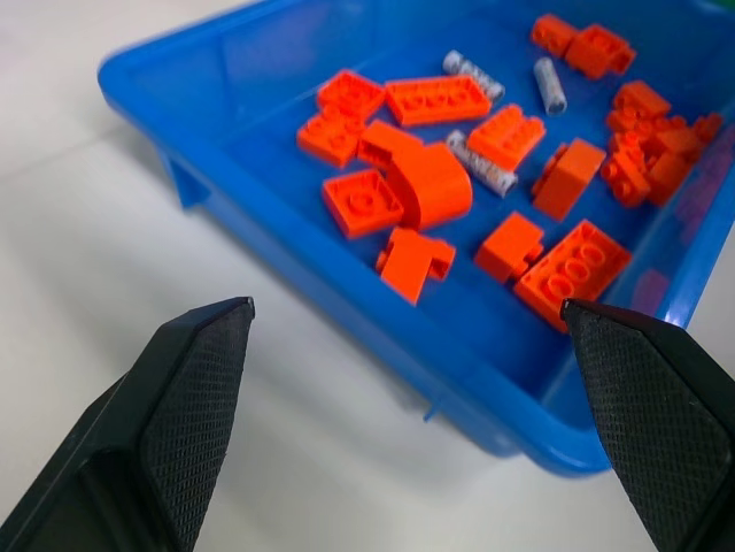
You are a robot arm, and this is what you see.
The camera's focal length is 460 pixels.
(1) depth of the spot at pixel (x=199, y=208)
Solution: About 22.0 centimetres from the camera.
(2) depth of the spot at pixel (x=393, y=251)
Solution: About 20.0 centimetres from the camera.
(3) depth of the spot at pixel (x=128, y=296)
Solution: About 19.5 centimetres from the camera.
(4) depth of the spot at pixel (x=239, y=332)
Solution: About 9.3 centimetres from the camera.
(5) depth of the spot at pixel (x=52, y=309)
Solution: About 18.8 centimetres from the camera.
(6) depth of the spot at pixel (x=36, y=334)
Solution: About 18.2 centimetres from the camera.
